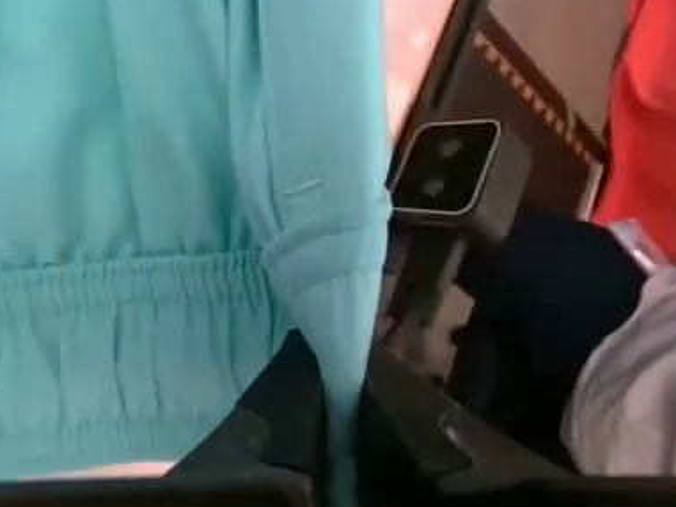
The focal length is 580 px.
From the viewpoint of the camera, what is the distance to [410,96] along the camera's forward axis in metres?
0.28

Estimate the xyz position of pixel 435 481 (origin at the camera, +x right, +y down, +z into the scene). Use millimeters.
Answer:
(10, 23, 58)

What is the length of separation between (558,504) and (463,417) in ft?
0.12

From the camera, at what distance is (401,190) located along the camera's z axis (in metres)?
0.25

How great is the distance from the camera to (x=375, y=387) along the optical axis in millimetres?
82

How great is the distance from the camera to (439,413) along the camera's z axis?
0.241 feet

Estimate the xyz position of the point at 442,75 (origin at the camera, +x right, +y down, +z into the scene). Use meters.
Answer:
(0.050, -0.086, 0.285)

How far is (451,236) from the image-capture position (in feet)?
0.77

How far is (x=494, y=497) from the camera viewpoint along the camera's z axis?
46 mm

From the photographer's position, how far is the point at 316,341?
9.7cm

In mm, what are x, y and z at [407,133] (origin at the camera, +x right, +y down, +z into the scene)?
(31, -54, 267)

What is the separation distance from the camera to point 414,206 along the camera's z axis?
0.803 ft

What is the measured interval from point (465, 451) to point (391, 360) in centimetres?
2.9

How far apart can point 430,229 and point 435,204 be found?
0.034 ft

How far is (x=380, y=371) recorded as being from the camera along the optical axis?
0.09 m
